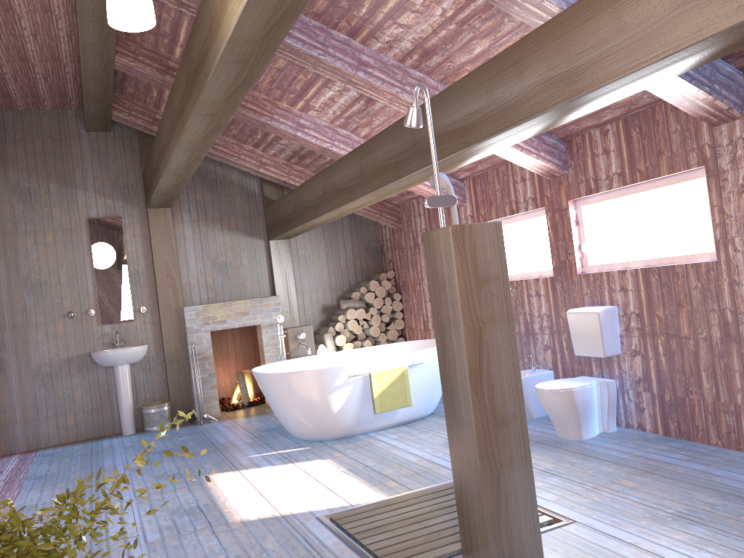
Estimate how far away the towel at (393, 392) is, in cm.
549.6
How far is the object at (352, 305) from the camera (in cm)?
794.1
